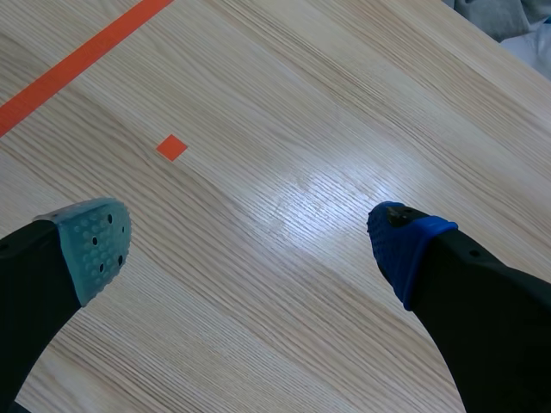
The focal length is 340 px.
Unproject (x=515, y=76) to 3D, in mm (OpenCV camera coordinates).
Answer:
(315, -173, 447)

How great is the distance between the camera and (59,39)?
0.307 m

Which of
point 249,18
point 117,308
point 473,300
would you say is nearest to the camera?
point 473,300

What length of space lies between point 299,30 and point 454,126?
212 mm

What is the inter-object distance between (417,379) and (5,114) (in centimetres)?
41.7

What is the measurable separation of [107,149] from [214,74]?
127 millimetres

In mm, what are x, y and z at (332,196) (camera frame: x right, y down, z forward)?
(50, -8, 327)

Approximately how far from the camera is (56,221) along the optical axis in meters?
0.083

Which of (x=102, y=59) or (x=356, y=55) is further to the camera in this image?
(x=356, y=55)

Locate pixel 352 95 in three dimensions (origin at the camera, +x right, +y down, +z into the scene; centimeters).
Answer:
(7.9, -12.0, 37.0)

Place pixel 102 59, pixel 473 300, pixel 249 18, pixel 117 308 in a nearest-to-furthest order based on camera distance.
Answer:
pixel 473 300, pixel 117 308, pixel 102 59, pixel 249 18

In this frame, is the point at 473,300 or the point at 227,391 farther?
the point at 227,391

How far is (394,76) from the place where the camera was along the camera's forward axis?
394 millimetres

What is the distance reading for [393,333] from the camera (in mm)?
301

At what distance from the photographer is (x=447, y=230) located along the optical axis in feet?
0.297

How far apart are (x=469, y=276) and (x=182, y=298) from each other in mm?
234

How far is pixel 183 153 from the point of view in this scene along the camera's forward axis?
304 mm

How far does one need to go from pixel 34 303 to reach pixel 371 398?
28.1cm

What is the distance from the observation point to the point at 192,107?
31.9cm

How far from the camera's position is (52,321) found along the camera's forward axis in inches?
3.22

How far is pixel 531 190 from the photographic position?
39.3 cm

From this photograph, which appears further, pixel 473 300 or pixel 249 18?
pixel 249 18

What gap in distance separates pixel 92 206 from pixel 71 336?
20.0 centimetres
